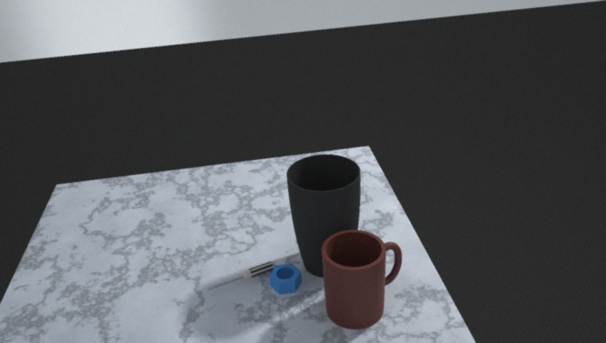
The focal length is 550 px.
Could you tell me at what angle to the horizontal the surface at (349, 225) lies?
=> 86°.
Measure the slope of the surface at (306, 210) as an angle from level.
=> 88°.
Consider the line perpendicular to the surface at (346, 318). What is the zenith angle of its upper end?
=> 89°.
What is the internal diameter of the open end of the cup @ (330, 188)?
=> 0.095 m.
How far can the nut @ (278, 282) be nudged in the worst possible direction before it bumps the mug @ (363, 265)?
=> 0.047 m.
